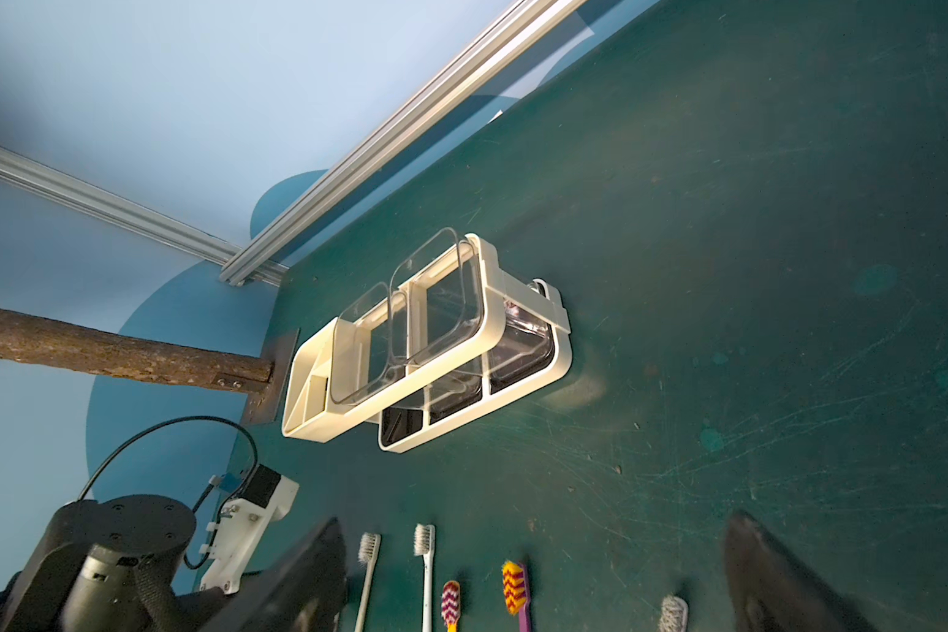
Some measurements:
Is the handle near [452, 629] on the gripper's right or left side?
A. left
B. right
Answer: A. left
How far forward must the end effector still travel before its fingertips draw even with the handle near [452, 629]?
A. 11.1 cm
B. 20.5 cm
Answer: A. 11.1 cm
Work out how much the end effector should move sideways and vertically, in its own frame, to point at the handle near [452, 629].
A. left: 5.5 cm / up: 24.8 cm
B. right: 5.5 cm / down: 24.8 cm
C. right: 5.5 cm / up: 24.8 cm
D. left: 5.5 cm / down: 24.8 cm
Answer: D. left: 5.5 cm / down: 24.8 cm
